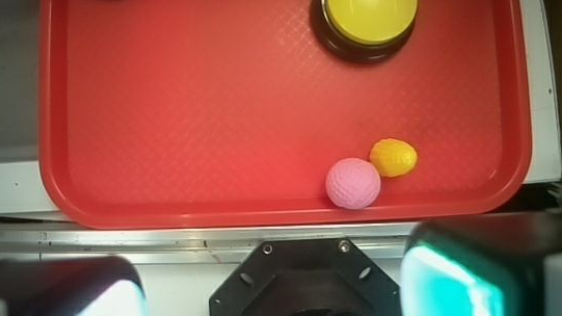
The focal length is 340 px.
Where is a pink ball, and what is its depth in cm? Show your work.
Pixel: (353, 179)
Opposite edges: (326, 183), (380, 183)
Size in pixels = 380 − 326 = 54 px
Physical size ≈ 4.1 cm
Distance = focal length × physical size / size in pixels = 340 × 4.1 / 54 = 25.8 cm
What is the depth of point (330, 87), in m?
0.290
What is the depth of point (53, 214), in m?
0.285
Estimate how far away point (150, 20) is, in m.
0.289
